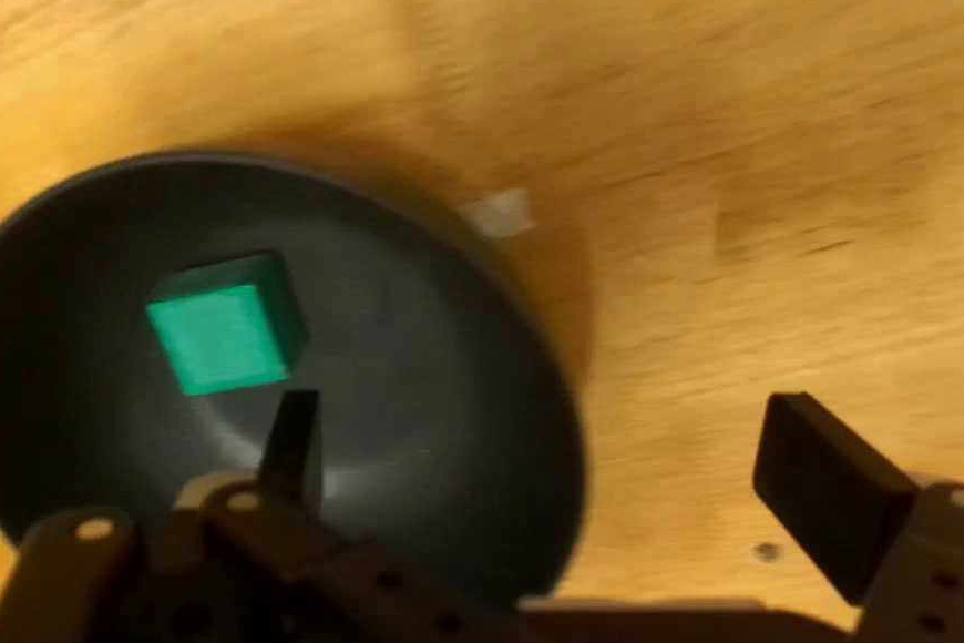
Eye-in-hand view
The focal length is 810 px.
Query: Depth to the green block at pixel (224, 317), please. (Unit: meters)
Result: 0.230 meters or so.
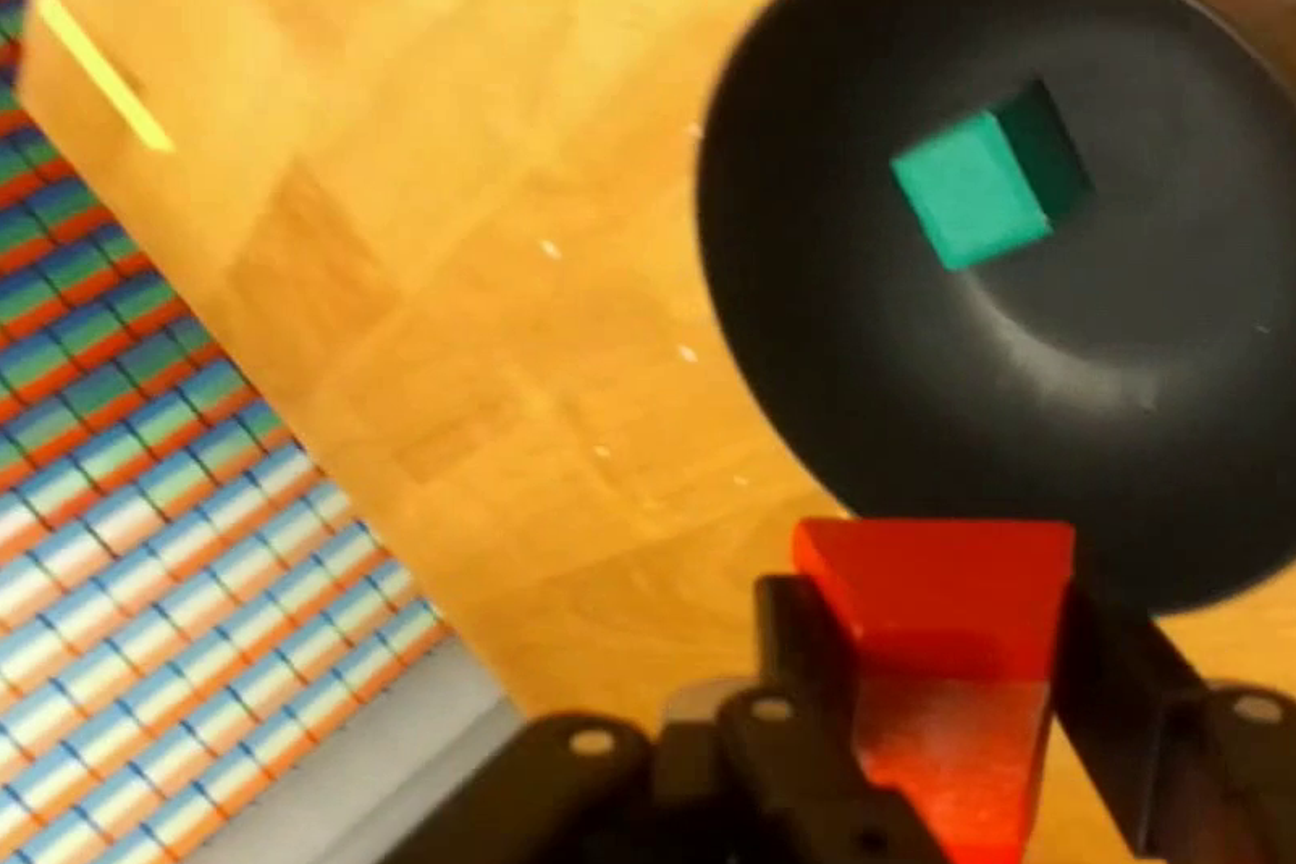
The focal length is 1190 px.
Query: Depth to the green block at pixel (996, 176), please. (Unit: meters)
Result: 0.293 meters or so.
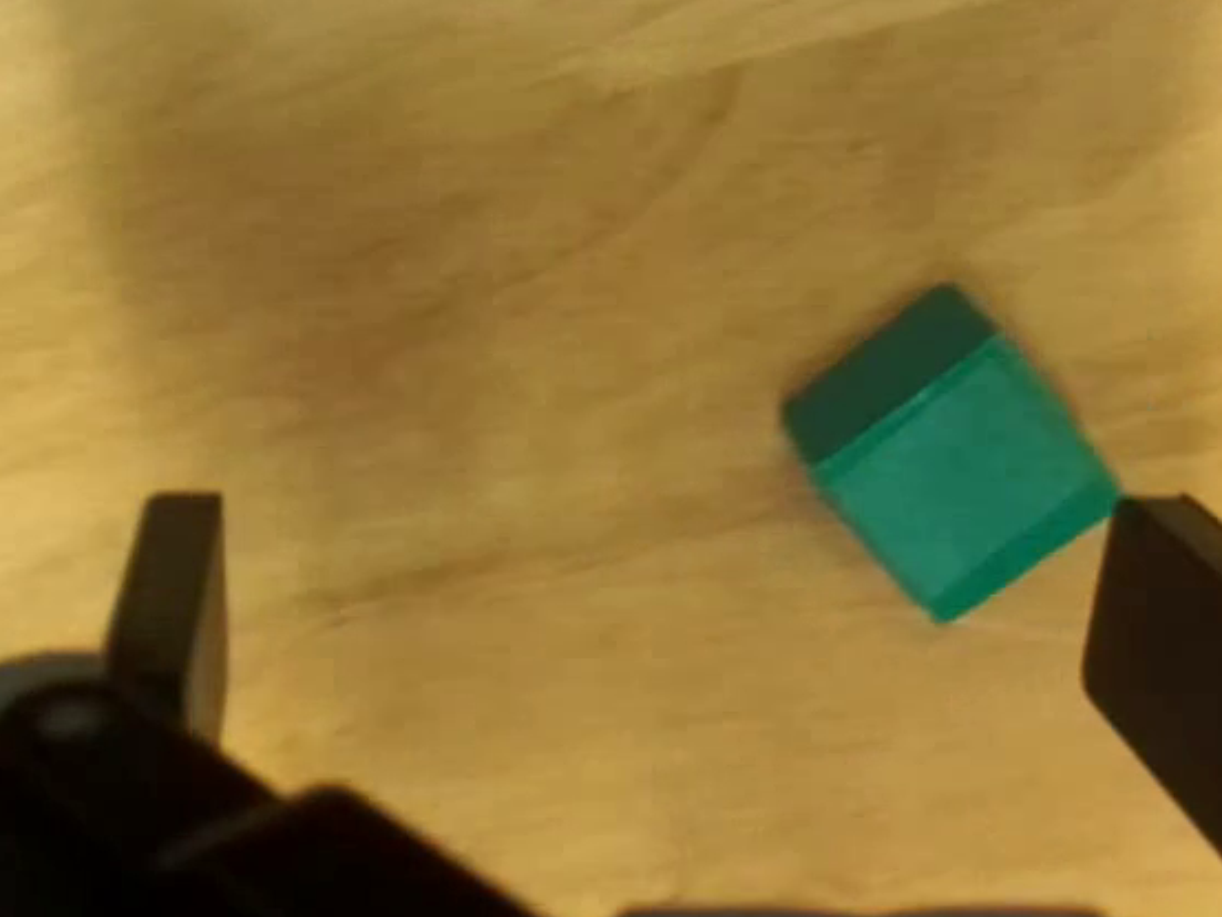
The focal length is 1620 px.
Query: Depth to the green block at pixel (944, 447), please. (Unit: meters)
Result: 0.234 meters or so.
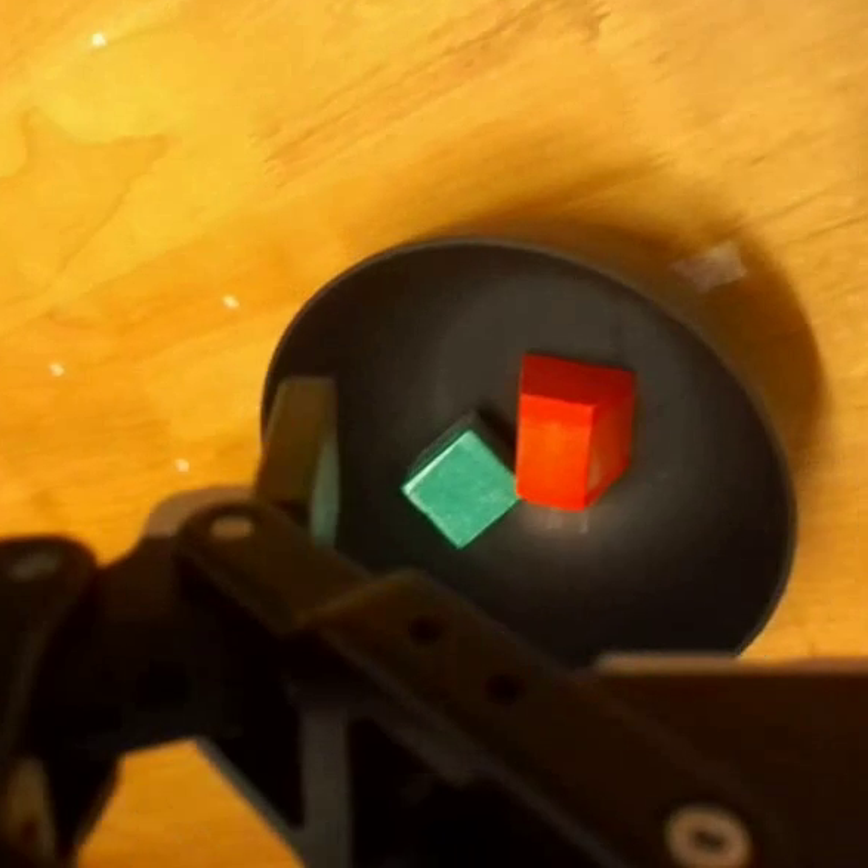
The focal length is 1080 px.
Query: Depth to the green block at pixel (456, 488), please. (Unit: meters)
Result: 0.388 meters or so.
